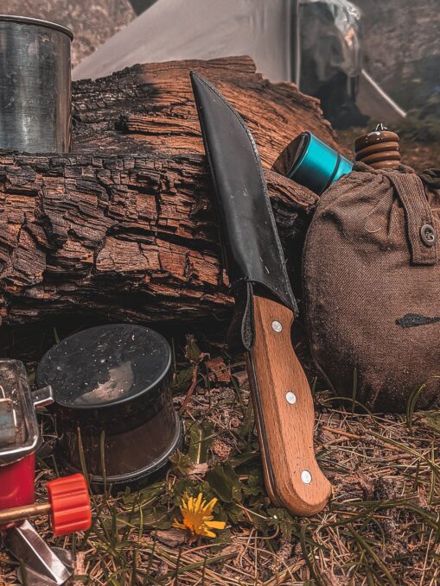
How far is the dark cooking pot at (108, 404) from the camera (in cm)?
29.0
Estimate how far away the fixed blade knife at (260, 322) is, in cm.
31.4
